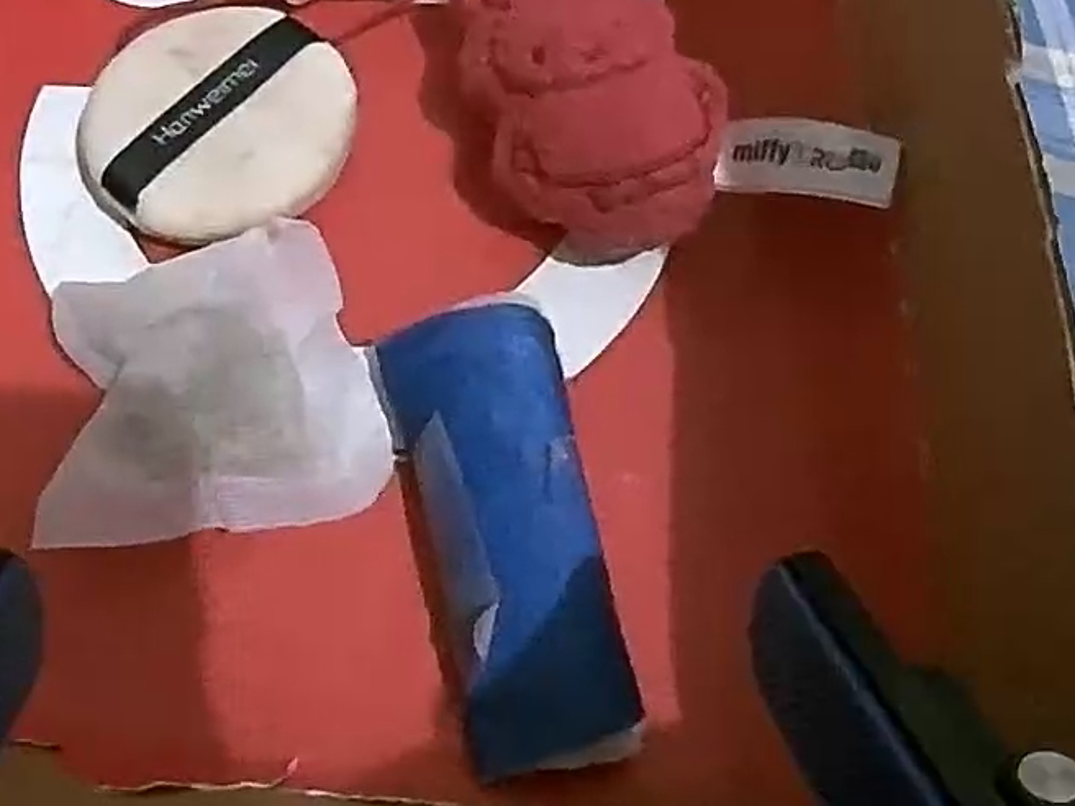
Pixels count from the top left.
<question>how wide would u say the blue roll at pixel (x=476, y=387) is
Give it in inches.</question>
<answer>1.0</answer>
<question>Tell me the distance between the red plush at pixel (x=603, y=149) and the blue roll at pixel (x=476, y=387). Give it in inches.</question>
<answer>1.9</answer>
